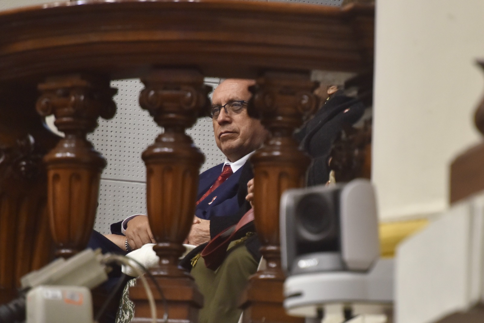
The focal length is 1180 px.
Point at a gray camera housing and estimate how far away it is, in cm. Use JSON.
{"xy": [329, 228], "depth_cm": 194.3}
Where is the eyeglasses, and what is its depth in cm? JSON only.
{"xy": [228, 109], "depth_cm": 364.9}
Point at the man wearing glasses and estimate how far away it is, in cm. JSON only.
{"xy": [218, 176], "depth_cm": 363.4}
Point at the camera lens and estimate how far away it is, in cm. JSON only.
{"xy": [316, 217], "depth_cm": 195.8}
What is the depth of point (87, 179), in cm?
226.0
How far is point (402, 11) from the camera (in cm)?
211.2
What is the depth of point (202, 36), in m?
2.206
